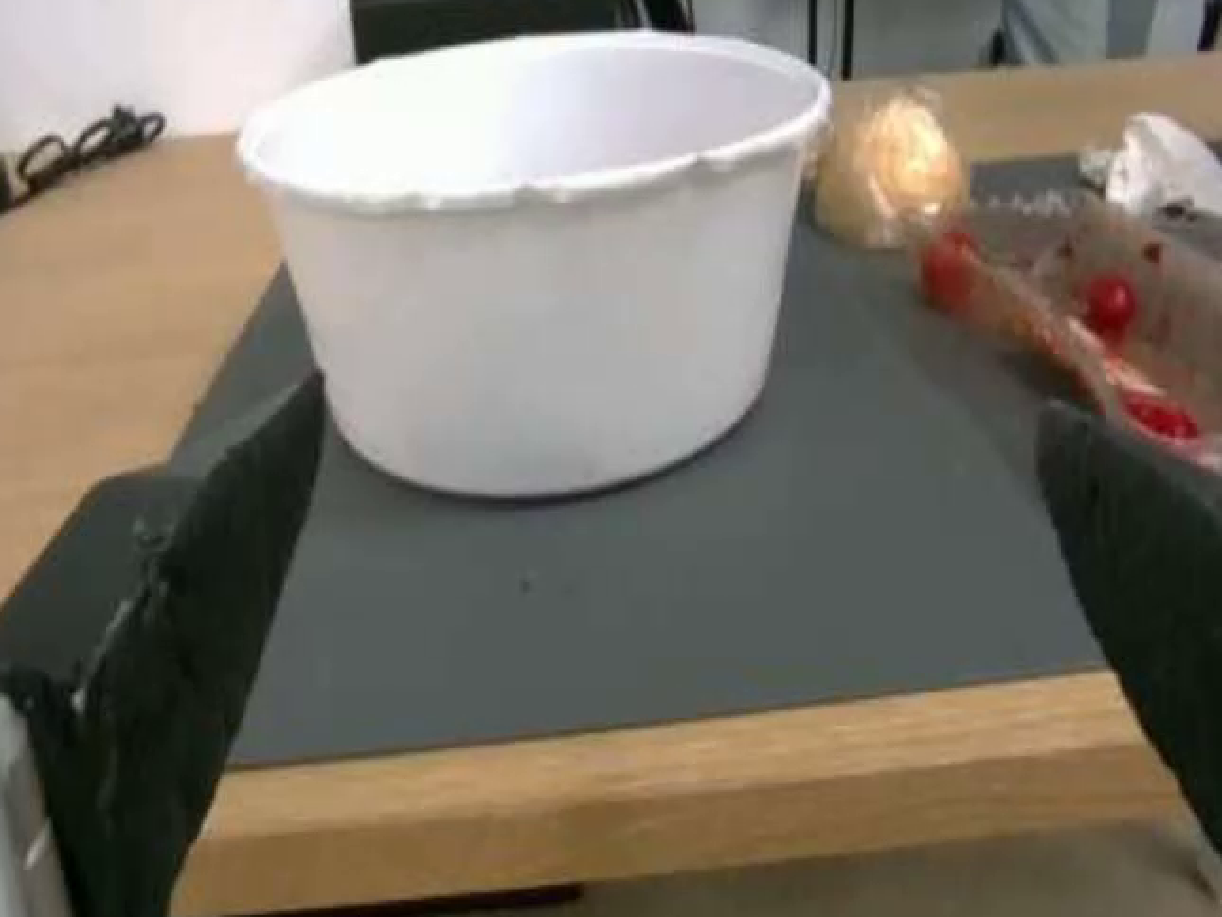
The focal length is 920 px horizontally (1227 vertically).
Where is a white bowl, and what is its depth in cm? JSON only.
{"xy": [533, 228], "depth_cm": 27.3}
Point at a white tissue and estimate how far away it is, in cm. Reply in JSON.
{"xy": [1166, 167], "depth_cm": 51.1}
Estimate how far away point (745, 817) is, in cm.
23.6
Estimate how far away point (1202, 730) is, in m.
0.092
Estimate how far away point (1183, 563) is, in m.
0.094
